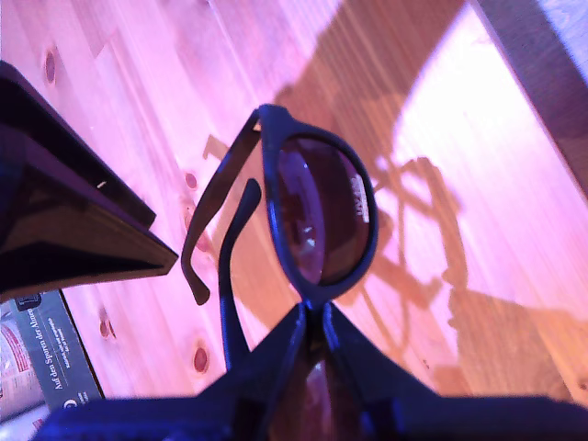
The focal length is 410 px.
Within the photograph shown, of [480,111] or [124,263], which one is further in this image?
[480,111]

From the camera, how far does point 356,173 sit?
0.500 ft

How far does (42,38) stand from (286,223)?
443 millimetres

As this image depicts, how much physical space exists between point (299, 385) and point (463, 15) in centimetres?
18.2

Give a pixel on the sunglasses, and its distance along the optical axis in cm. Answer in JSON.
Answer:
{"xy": [322, 211], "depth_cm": 14.4}

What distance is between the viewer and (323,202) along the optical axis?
0.145 meters

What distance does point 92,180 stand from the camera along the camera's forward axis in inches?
6.98

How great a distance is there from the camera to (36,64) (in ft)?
1.461

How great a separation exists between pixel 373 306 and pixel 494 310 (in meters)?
0.067

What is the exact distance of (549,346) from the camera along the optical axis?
19.6 centimetres

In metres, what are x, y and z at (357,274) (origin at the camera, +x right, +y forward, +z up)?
(0.020, 0.141, -0.017)

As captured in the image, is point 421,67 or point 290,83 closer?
point 421,67

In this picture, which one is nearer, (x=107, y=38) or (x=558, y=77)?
(x=107, y=38)

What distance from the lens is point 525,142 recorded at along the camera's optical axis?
0.189m

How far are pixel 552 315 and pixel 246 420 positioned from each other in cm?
18.1

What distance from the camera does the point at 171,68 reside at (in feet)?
1.052

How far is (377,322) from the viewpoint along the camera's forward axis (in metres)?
0.248

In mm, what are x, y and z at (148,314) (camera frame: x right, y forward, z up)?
(-143, 392, -84)
